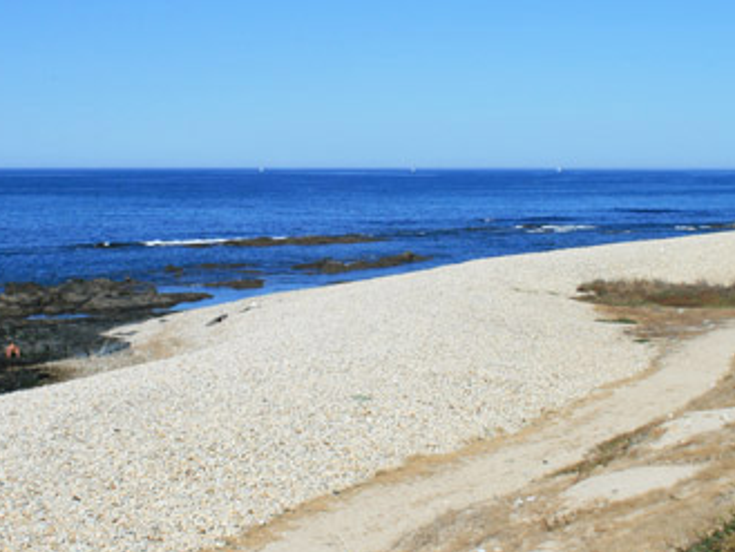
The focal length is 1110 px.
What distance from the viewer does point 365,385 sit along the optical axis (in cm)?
2011

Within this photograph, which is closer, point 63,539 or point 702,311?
point 63,539

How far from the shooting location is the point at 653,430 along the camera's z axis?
1444cm

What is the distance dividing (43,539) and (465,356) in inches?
470

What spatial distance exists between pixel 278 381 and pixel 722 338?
11.1m

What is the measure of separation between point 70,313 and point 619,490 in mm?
27811

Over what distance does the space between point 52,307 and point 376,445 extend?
78.3 ft

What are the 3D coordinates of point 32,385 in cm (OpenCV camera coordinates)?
(-750, 246, 2467)

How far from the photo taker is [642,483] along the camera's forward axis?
38.3ft

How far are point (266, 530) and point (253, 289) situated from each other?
31211 millimetres

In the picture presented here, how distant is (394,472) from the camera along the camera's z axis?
15.3m

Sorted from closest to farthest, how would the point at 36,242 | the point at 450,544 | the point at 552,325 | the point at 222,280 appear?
the point at 450,544
the point at 552,325
the point at 222,280
the point at 36,242

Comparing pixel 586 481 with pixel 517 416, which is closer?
pixel 586 481

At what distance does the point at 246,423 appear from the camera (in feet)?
57.0

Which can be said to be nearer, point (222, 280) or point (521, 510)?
point (521, 510)

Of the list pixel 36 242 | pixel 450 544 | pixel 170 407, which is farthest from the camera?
pixel 36 242

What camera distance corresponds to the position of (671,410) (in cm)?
1791

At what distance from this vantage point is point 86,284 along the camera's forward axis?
41.7 m

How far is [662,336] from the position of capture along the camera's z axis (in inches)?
1054

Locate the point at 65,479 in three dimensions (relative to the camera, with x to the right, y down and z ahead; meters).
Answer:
(-3.96, 2.67, 14.44)

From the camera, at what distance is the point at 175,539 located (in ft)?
41.2

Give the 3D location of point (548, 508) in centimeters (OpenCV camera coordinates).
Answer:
(189, 243, 1159)

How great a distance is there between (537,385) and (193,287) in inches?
1015
